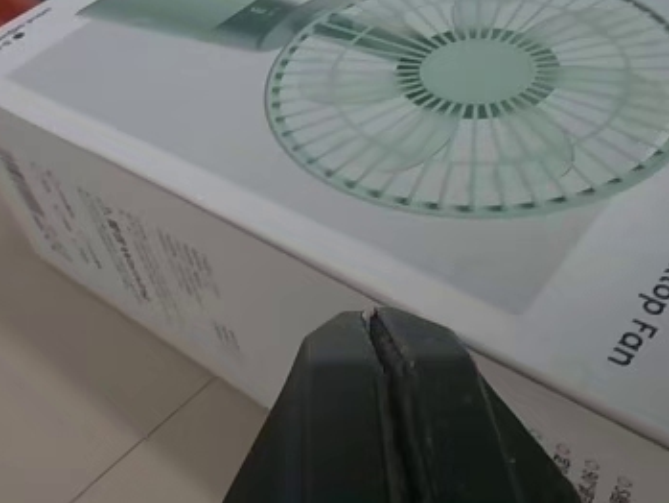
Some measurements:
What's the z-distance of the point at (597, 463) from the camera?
13.5 centimetres or so.
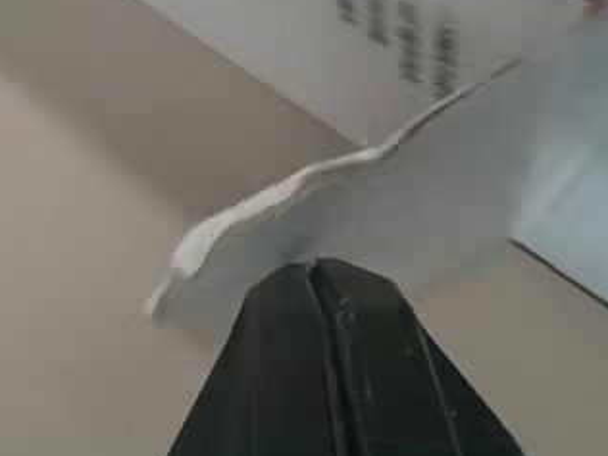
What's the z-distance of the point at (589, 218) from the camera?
15.5 centimetres or so.
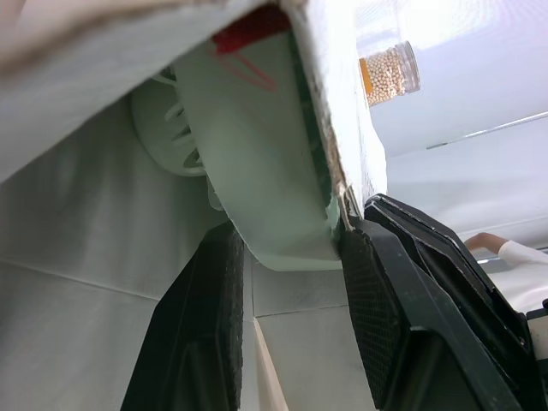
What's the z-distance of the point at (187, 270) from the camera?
7.2 centimetres or so.
